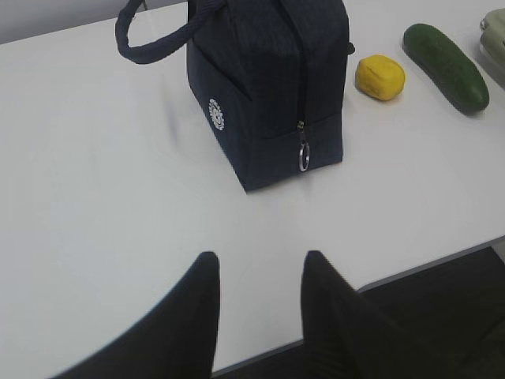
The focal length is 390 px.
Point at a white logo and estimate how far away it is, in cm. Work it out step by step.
Pixel: (215, 110)
Opposite edges: (211, 98), (221, 130)
Size in pixels = √((221 - 211)² + (130 - 98)²) = 34 px
Actual size ≈ 3.8 cm
Depth = focal length · actual size / size in pixels = 390 · 3.8 / 34 = 43.6 cm
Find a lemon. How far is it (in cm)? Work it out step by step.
Pixel: (379, 75)
Opposite edges: (356, 69), (403, 84)
Size in pixels = √((403 - 356)² + (84 - 69)²) = 49 px
Actual size ≈ 6.5 cm
Depth = focal length · actual size / size in pixels = 390 · 6.5 / 49 = 51.7 cm
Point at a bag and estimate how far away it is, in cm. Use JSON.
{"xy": [267, 59], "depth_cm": 33.8}
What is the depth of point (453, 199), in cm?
43.1
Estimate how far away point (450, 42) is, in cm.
53.4
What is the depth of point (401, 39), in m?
0.597
